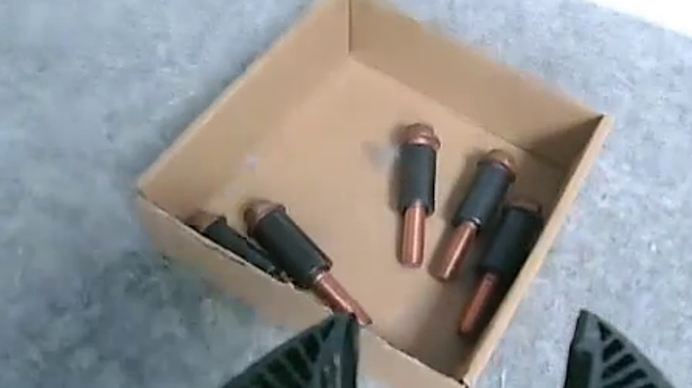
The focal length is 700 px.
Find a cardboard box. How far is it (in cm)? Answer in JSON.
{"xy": [297, 134], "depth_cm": 37.0}
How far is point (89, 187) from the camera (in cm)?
33.3
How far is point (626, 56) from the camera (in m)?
0.438
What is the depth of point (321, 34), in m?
0.355
